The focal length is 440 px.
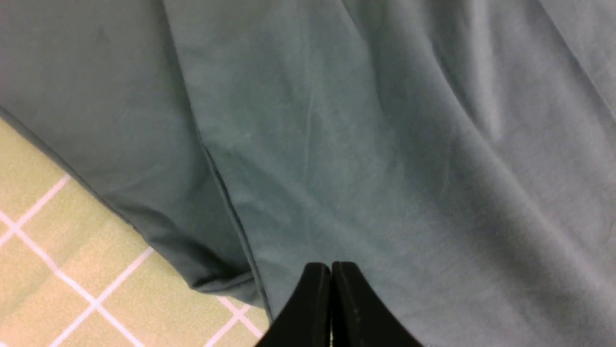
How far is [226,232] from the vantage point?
0.651ft

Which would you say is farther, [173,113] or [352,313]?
[173,113]

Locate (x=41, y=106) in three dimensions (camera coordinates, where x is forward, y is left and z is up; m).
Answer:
(0.192, 0.121, 0.033)

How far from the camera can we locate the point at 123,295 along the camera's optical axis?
0.195 m

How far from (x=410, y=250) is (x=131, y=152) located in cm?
13.5

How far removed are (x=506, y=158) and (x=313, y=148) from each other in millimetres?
95

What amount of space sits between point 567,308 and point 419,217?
0.287ft

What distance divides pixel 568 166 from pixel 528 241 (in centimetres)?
4.3

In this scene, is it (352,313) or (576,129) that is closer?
(352,313)

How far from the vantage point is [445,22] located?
210mm

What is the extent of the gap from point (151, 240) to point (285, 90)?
0.090m

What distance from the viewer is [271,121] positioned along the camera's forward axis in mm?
201

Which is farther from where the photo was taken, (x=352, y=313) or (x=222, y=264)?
(x=222, y=264)

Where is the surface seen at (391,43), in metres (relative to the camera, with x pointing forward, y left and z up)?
(0.207, -0.035, 0.065)

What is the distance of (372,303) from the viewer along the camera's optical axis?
0.299 ft

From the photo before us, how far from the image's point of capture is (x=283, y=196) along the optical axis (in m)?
0.201

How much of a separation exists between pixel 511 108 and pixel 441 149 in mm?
42

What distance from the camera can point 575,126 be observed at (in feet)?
0.718

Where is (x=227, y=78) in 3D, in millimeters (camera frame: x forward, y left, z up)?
(199, 41, 47)

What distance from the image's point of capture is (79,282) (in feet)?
0.636

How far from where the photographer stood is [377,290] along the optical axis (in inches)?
8.05
